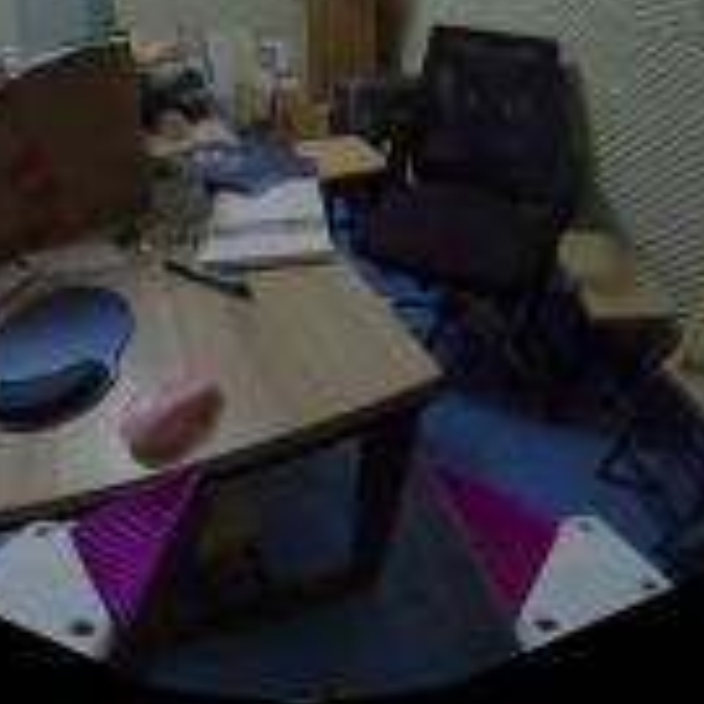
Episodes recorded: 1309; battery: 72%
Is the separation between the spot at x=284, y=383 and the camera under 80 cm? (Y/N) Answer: Y.
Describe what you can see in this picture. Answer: An open gripper with purple ridged fingers faces a wooden desk with a pink mouse, a dark mouse pad, a pen and papers on it, with a black office chair and small stools behind on a blue floor.
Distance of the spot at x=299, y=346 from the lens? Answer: Approx. 48.3 cm.
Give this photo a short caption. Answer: Cluttered desk beside an office chair
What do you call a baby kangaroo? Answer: A joey
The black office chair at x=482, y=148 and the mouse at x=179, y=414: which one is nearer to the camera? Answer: The mouse.
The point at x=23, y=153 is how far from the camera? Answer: Approx. 53.7 cm.
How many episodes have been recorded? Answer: 1309 episodes
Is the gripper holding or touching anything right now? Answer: No, the gripper's jaws are open and empty.
